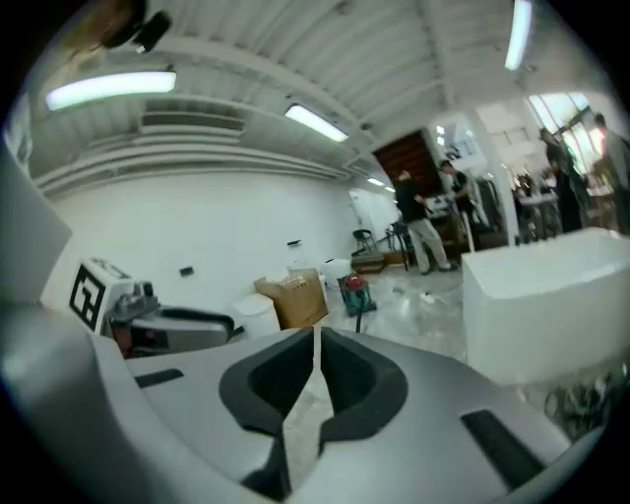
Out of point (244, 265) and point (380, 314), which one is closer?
point (380, 314)

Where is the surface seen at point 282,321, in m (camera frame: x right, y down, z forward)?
(-0.421, 0.824, 1.682)

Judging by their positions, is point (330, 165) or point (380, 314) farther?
point (330, 165)

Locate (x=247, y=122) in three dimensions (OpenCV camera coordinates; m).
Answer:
(-0.993, -1.878, 1.606)

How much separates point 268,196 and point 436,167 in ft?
14.12

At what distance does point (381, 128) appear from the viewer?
7.932 feet

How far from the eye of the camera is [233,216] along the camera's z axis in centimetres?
210.1

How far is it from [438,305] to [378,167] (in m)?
4.35

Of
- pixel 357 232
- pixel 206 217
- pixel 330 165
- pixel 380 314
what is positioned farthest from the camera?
pixel 357 232

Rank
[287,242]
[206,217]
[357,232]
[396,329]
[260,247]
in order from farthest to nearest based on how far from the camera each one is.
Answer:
[357,232]
[287,242]
[260,247]
[206,217]
[396,329]

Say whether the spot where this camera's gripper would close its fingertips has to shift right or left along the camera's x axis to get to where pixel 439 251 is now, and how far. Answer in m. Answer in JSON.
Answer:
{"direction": "right", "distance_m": 1.905}

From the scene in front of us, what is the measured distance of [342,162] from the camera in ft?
11.54

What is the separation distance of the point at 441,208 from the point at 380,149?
80.76 inches

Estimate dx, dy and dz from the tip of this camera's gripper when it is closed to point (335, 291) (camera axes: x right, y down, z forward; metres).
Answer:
(0.341, 0.652, 2.549)

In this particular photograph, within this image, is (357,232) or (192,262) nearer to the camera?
(192,262)

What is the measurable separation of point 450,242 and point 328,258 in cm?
250.9

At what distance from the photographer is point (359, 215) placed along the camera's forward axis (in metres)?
4.88

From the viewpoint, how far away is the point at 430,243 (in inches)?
78.29

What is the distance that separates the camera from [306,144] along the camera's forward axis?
2.58 m

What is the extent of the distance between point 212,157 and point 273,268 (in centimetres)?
194.1

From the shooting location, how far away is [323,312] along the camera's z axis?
6.142 ft

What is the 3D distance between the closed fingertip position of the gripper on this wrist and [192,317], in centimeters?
17.2

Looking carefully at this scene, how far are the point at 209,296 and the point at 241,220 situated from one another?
1222mm

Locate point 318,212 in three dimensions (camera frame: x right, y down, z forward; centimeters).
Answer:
(3.8, -98.1, 346.3)

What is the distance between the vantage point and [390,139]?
251.0cm

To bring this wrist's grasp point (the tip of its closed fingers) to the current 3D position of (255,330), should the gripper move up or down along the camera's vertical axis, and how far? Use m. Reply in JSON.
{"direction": "down", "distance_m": 0.764}

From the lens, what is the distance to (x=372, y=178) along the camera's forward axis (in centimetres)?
469.7
